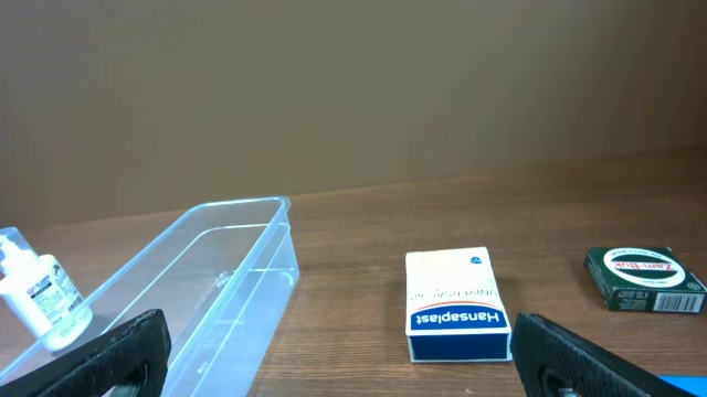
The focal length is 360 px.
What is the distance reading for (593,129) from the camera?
53.3 centimetres

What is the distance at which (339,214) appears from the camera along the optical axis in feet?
1.830

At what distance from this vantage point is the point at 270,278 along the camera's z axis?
35.0 cm

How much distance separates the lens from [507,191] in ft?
1.725

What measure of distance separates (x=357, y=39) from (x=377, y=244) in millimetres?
292

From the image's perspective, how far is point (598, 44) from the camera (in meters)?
0.478

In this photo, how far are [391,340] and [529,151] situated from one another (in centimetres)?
39.7

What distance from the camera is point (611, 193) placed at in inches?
18.50

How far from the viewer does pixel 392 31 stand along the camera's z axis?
500mm

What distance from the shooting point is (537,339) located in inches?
3.34

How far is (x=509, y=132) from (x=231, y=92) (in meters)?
0.441

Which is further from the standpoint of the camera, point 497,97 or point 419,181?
point 419,181

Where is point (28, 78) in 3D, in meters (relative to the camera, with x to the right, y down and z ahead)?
(-0.543, -0.200, 0.598)

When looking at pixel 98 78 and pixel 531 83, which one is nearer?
pixel 531 83

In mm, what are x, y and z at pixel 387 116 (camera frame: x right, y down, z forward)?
(58, -126, 560)

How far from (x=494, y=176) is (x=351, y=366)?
39.6 cm
